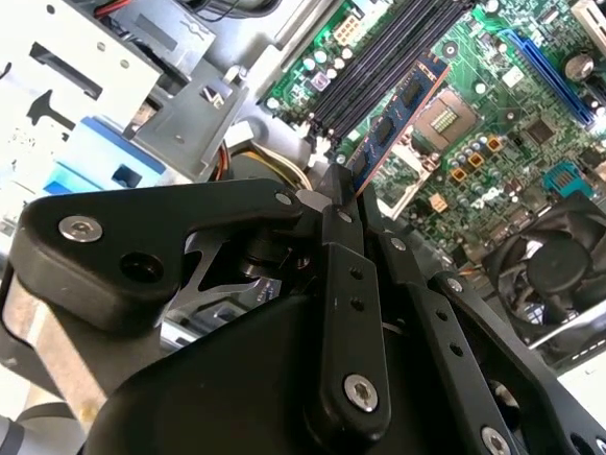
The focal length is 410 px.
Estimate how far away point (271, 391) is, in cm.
6.4
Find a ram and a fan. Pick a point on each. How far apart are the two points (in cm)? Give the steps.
Ram: pixel (398, 120), depth ≈ 13.4 cm
Fan: pixel (566, 268), depth ≈ 27.9 cm
Difference in the image plane ≈ 15.6 cm
Depth difference = 27.9 − 13.4 = 14.5 cm
Straight-line distance = √(difference in the image plane² + depth difference²) = √(15.6² + 14.5²) = 21.3 cm
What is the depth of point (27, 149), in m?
0.18
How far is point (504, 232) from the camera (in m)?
0.38
